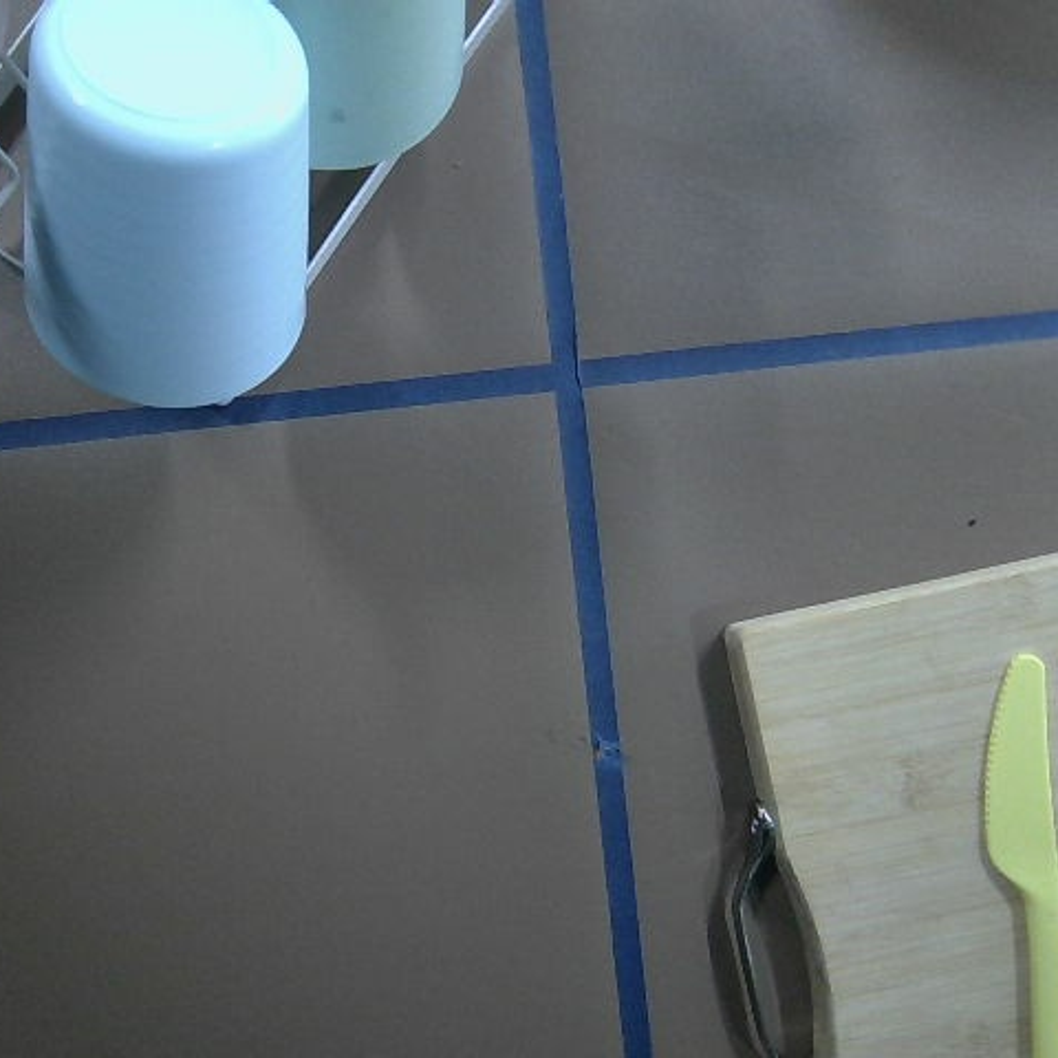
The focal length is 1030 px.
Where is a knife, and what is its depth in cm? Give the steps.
Pixel: (1019, 821)
Edges: (993, 864), (1056, 856)
Apparent span = √((1056 - 993)² + (864 - 856)²) = 64 px
Real span ≈ 2.2 cm
Distance = focal length × real span / apparent span = 1030 × 2.2 / 64 = 35.4 cm
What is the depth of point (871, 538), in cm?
36.2
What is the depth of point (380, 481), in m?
0.36
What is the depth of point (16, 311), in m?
0.37
